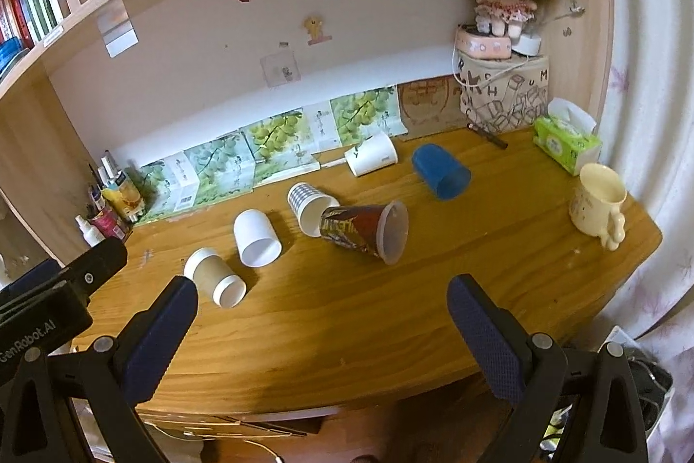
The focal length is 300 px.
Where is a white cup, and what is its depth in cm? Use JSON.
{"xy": [258, 243], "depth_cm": 44.6}
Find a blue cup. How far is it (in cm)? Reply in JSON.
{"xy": [445, 174], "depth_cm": 44.9}
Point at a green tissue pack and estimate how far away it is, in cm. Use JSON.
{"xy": [575, 148], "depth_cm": 39.7}
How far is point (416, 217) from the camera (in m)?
0.469
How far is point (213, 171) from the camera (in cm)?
70.9
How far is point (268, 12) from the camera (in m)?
0.508
